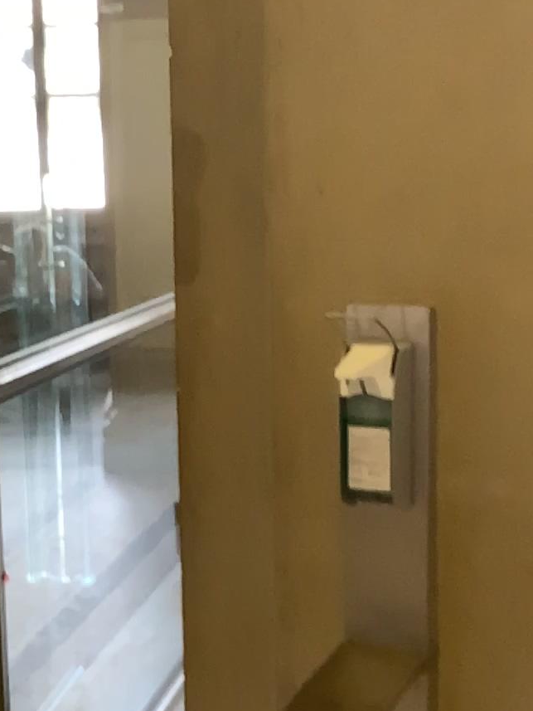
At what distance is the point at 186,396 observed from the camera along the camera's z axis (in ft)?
8.30

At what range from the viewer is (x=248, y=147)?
239 cm

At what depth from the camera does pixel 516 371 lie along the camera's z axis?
6.85 ft

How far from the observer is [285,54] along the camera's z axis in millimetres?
2179

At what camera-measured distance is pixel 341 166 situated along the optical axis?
2.17 m

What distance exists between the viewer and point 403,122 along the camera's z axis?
83.2 inches

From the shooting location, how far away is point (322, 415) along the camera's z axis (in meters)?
2.15

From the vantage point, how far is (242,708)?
2546 mm

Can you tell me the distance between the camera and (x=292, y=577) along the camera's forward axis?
234 cm

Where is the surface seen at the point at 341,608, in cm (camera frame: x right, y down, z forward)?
(11, 39, 205)
